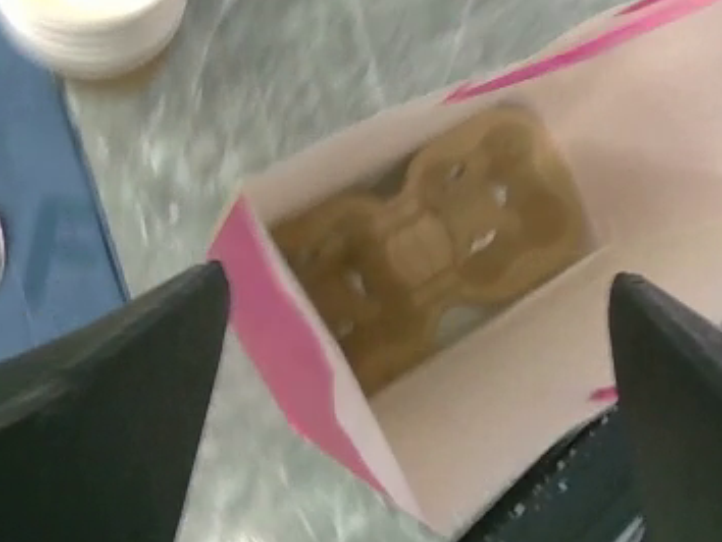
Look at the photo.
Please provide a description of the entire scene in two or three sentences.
An open box with pink outer edges and a pale interior lies on a mottled grey-green surface, and a moulded brown insert sits inside it. A round whitish object and a flat blue item are partly visible on the left side, while a black object is partly visible at the bottom right. Two dark gripper fingers extend into the view from the left and right.
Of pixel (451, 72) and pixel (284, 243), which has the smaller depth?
pixel (284, 243)
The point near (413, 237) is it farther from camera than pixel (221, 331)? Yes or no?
yes
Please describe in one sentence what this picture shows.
The picture shows an open pink and pale box with a moulded brown insert inside it, resting on a mottled grey-green surface between two dark gripper fingers.
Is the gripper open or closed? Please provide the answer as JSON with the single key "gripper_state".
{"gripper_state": "open"}
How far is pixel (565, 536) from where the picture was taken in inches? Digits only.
19.8
